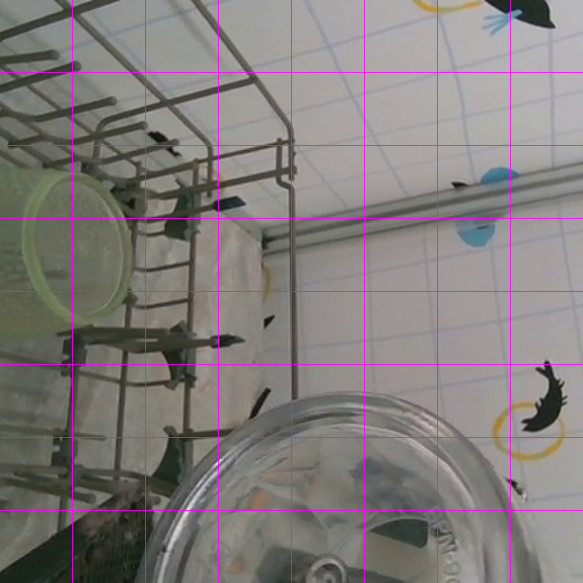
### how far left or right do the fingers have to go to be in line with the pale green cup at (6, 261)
12.4 centimetres to the left

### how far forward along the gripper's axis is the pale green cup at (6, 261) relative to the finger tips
About 11.4 centimetres

